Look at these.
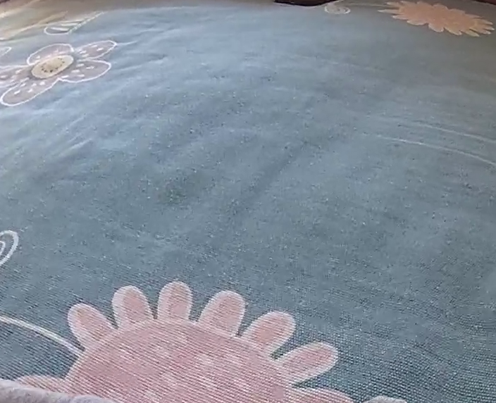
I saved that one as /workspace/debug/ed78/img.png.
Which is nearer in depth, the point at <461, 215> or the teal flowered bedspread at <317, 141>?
The point at <461, 215>.
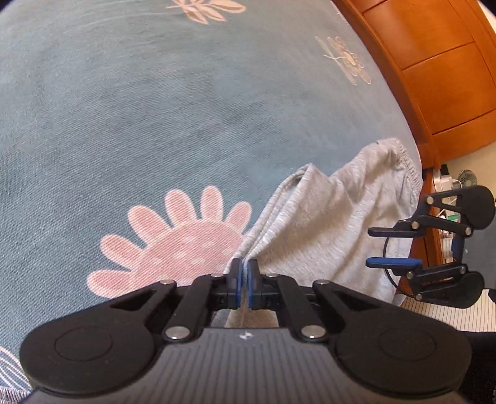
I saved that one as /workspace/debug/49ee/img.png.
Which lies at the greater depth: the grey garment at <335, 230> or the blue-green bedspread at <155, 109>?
The grey garment.
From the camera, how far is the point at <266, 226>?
About 17.4 centimeters.
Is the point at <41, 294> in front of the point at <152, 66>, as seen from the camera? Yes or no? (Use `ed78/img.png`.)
Yes.
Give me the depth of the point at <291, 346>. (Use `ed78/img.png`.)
About 21.7 centimeters.
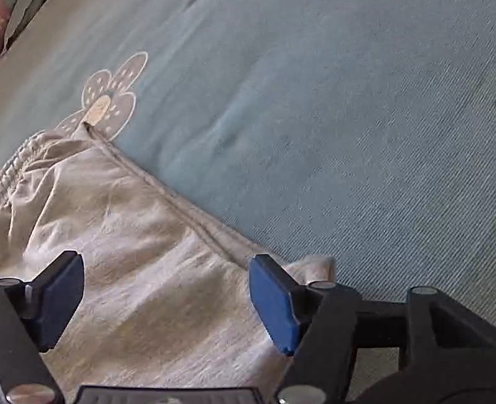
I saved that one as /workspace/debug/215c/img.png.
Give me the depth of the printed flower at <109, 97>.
About 42.5 centimeters.
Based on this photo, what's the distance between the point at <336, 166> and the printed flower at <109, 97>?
About 27.5 centimeters.
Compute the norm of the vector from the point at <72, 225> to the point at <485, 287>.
About 22.9 centimeters.
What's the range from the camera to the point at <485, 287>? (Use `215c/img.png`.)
About 16.3 centimeters.
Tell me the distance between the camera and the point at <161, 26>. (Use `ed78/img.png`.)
About 64.2 centimeters.
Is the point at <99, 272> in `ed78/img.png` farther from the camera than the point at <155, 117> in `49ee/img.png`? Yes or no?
Yes.
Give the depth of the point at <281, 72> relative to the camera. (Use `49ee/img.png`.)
About 24.8 centimeters.
